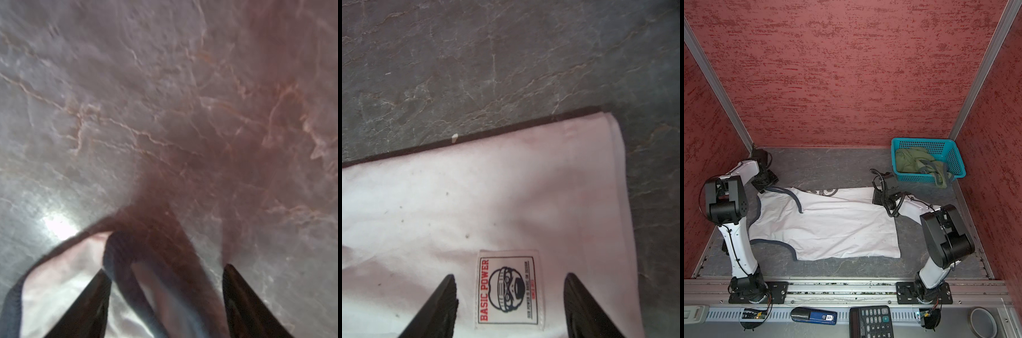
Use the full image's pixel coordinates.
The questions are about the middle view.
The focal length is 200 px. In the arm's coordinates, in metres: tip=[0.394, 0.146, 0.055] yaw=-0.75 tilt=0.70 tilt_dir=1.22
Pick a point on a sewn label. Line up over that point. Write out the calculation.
Sewn label: at (508, 289)
Going straight down, the gripper lands at: (522, 268)
Error right in the picture ≈ -0.008 m
Error up in the picture ≈ -0.012 m
Picture right, in the arm's axes = (cos(yaw), sin(yaw)) = (cos(-0.75), sin(-0.75)) = (0.732, -0.682)
Picture up, in the arm's axes = (-sin(yaw), cos(yaw)) = (0.682, 0.732)
Move = error right × picture right + error up × picture up = -0.008 × (0.732, -0.682) + (-0.012) × (0.682, 0.732) = (-0.014, -0.003) m
New position = tip + move = (0.394, 0.146) + (-0.014, -0.003) = (0.380, 0.143) m
Distance to move = √((-0.014)² + (-0.003)²) = 0.014 m
Lined up already (within 0.02 m)? 0.014 < 0.02, so yes
